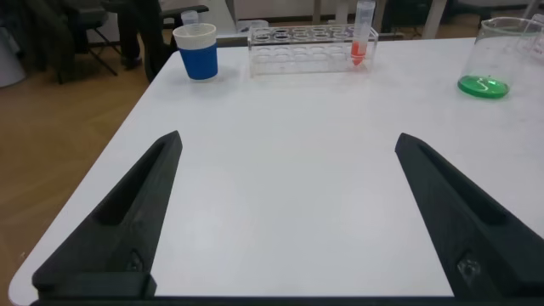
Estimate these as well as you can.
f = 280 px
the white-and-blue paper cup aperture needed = 62 mm.
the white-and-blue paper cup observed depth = 465 mm.
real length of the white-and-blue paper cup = 107 mm.
